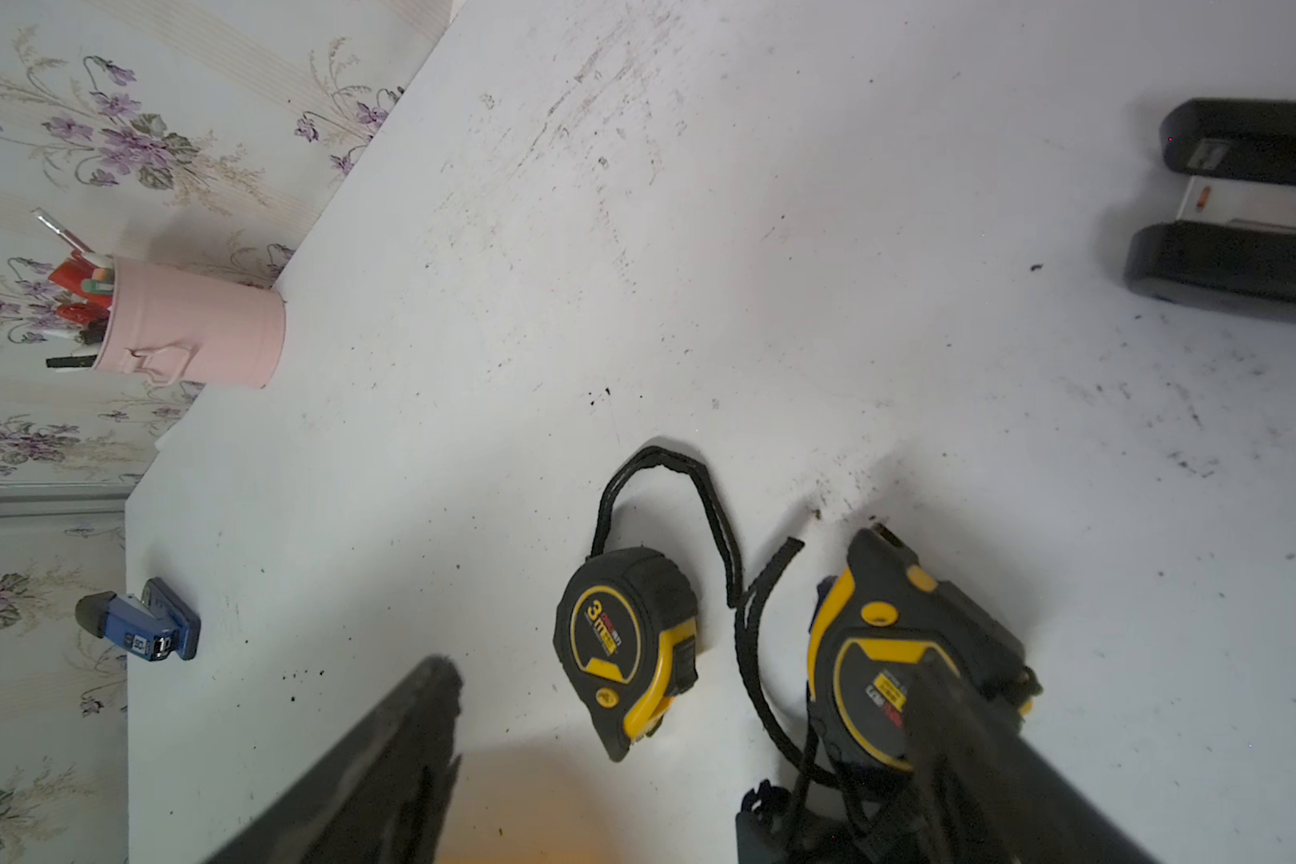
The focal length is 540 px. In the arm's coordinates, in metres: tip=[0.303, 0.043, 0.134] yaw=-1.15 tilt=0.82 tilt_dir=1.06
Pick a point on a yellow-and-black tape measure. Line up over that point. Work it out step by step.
Yellow-and-black tape measure: at (626, 615)
Spot straight below the gripper: (837, 590)
Offset right in the image ~ -0.085 m
Offset up in the image ~ -0.018 m
Image right, in the arm's axes = (cos(yaw), sin(yaw)) = (cos(-1.15), sin(-1.15)) = (0.408, -0.913)
Image up, in the arm's axes = (-sin(yaw), cos(yaw)) = (0.913, 0.408)
Move = offset right * image right + offset up * image up = -0.085 * (0.408, -0.913) + (-0.018) * (0.913, 0.408) = (-0.051, 0.070) m
Target = tip + move = (0.303, 0.043) + (-0.051, 0.070) = (0.252, 0.113) m
Length of the move = sqrt((-0.051)**2 + 0.070**2) = 0.087 m
Lined up to begin with (within 0.02 m)? 0.087 >= 0.02, so no
